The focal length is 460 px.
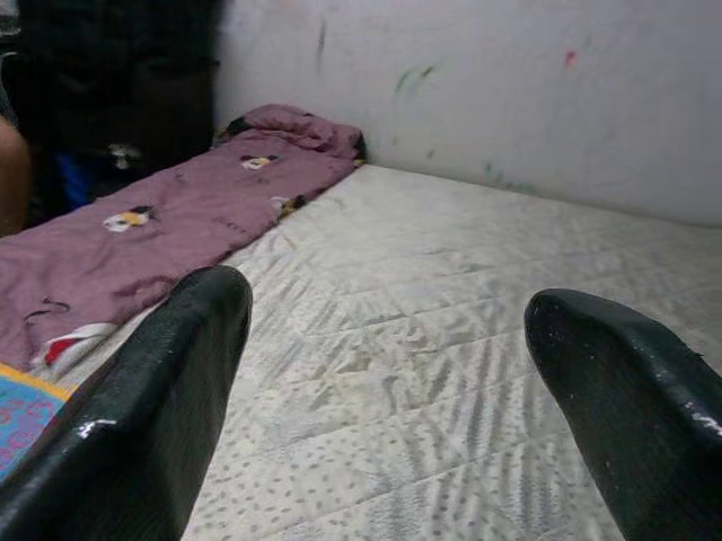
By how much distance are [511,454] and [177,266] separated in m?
0.64

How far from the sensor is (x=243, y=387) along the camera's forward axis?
62.3 centimetres

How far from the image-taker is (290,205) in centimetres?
113.5

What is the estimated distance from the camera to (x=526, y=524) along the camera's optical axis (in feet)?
1.58

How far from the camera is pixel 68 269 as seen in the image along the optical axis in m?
0.81

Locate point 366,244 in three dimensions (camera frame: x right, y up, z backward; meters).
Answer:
(0.008, 0.060, -1.022)

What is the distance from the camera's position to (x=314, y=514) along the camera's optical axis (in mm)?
475

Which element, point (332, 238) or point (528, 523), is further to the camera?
point (332, 238)

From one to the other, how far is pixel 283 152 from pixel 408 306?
823 millimetres

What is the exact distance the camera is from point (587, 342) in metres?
0.08

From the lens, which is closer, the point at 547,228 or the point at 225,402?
the point at 225,402

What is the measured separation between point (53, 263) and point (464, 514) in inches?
31.33

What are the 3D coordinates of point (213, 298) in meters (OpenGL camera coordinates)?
(-0.027, -0.005, -0.084)

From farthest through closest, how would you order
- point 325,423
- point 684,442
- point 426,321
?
point 426,321 → point 325,423 → point 684,442

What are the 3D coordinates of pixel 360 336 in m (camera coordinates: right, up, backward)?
(-0.003, -0.106, -0.737)

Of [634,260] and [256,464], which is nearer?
[256,464]

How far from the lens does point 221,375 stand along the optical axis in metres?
0.09

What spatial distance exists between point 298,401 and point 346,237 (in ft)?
1.66

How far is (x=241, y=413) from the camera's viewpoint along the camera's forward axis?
0.58m

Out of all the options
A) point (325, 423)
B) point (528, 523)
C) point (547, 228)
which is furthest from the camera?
point (547, 228)

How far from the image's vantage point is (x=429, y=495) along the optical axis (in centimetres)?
50.3

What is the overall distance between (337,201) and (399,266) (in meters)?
0.36

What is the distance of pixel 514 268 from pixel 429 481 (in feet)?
1.90
